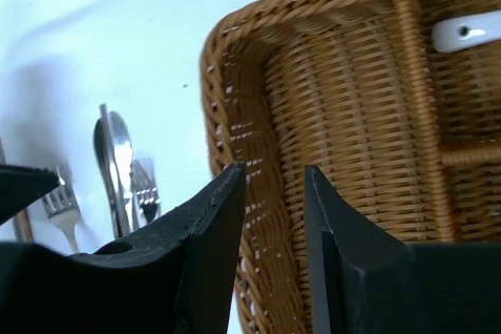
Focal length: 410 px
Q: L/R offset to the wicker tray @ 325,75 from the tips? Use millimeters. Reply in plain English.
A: The lateral shift required before the jaws line up with the wicker tray @ 325,75 is 30 millimeters right.
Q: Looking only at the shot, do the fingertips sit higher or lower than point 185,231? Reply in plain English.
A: The fingertips are higher in the shot.
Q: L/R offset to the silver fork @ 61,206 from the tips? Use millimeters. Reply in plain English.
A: The lateral shift required before the jaws line up with the silver fork @ 61,206 is 216 millimeters left.
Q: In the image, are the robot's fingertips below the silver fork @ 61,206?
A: No.
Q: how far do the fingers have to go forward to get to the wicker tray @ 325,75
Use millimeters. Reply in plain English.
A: Counting only the direction the gripper points, the wicker tray @ 325,75 is ahead of the jaw tips by 121 millimeters.
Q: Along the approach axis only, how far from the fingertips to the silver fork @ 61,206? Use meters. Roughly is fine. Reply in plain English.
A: The approach-axis offset between the TCP and the silver fork @ 61,206 is 0.11 meters.
